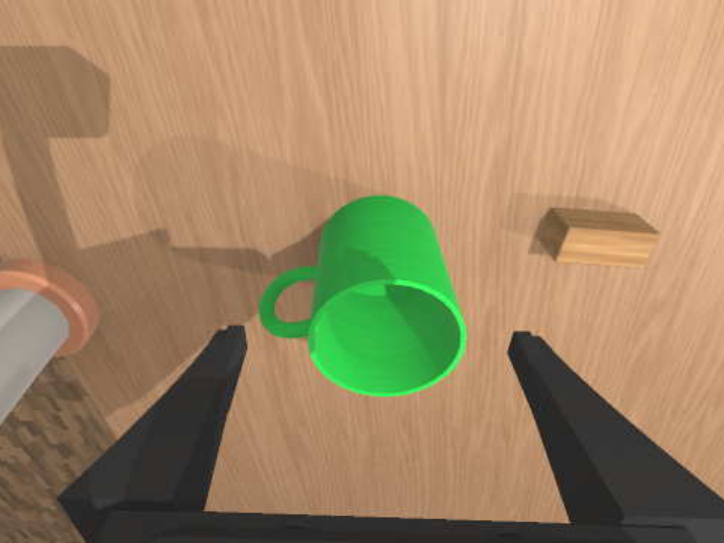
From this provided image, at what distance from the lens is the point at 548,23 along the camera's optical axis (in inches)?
9.72

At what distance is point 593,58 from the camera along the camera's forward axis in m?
0.26

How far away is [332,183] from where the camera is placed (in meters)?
0.30

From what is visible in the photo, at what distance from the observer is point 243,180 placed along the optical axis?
0.960 feet

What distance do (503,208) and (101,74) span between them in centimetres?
27.3

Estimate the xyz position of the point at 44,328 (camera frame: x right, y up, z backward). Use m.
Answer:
(-0.238, -0.042, -0.309)

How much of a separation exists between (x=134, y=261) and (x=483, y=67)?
0.28m

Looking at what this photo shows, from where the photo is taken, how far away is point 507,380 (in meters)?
0.41

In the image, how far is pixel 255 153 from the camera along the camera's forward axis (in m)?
0.28

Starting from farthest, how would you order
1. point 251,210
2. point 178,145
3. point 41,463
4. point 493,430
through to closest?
point 41,463 → point 493,430 → point 251,210 → point 178,145

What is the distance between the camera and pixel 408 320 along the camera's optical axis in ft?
1.02

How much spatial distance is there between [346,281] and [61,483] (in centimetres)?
202.9

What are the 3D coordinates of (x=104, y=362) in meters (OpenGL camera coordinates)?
(-0.240, -0.085, -0.388)

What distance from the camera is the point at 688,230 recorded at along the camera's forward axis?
0.32 metres

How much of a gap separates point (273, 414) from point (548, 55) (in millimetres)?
374

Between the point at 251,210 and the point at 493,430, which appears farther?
the point at 493,430

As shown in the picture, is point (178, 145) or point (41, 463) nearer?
point (178, 145)
